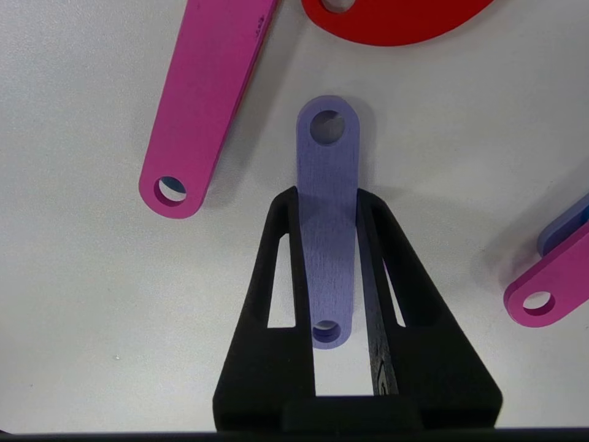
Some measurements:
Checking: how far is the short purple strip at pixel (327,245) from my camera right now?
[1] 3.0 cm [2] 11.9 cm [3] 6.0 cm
[2] 11.9 cm

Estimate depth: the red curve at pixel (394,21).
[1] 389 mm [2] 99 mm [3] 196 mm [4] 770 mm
[2] 99 mm

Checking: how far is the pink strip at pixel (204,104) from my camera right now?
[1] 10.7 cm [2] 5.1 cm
[1] 10.7 cm

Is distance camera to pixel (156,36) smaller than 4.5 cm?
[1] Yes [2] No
[2] No

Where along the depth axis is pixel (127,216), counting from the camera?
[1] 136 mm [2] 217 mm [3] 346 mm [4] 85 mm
[1] 136 mm

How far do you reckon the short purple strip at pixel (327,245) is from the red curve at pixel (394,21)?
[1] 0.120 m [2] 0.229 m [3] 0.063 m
[3] 0.063 m

